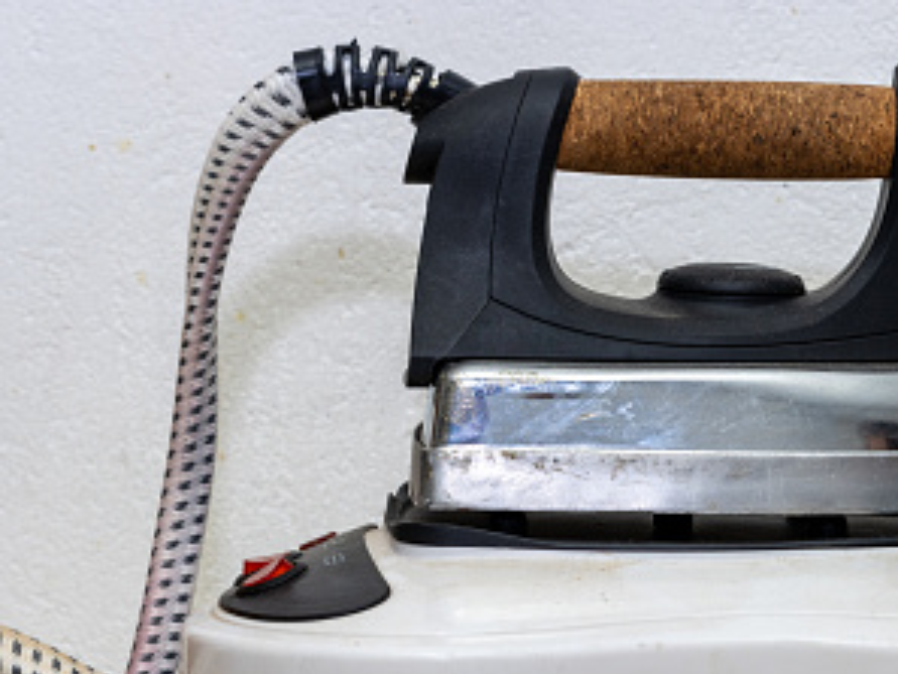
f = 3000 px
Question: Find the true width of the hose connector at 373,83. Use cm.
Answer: That'd be about 2.2 centimeters.

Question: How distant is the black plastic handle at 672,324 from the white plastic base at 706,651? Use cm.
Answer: My estimate is 16.2 centimeters.

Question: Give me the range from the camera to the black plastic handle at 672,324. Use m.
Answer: 1.064 meters from the camera.

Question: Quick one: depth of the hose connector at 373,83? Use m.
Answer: Its depth is about 1.079 meters.

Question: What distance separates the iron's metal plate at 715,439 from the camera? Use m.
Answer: 1.028 meters or so.

